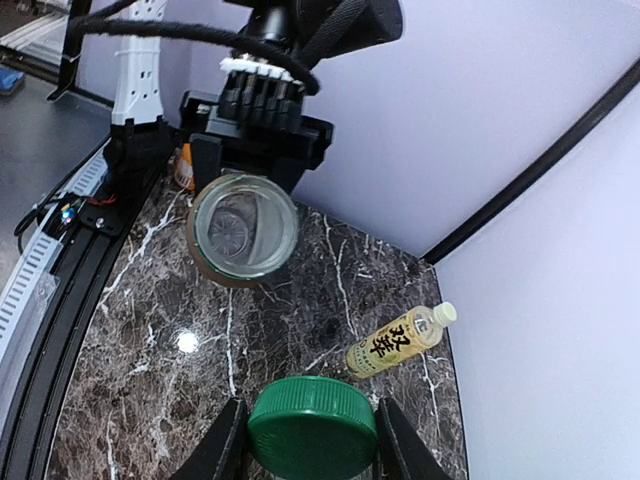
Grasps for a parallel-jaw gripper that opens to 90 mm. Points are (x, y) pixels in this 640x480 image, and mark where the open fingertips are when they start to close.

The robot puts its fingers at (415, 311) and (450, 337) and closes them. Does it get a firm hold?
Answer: Yes

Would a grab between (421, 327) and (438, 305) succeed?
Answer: Yes

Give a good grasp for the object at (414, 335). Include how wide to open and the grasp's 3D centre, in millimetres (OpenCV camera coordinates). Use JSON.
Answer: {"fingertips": [[420, 298], [445, 344]], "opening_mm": 73, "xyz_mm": [168, 110, 441]}

